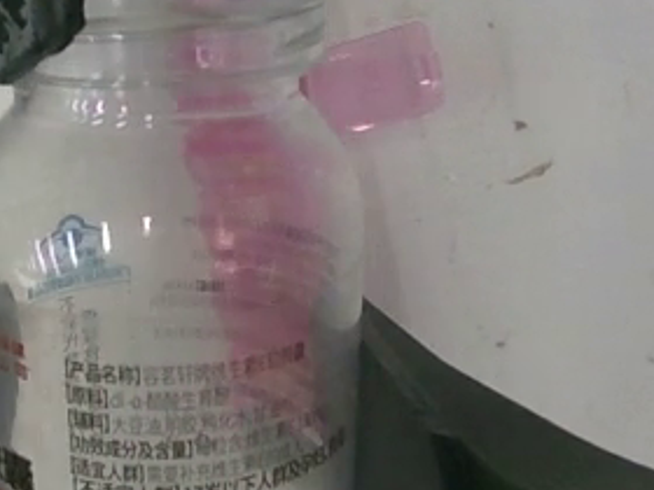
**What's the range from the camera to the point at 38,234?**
0.095 m

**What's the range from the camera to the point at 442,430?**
0.092 m

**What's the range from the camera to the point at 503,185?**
0.312 m

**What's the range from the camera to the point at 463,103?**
0.313 m

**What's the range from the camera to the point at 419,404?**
0.100 m

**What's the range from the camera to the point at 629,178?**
0.315 m

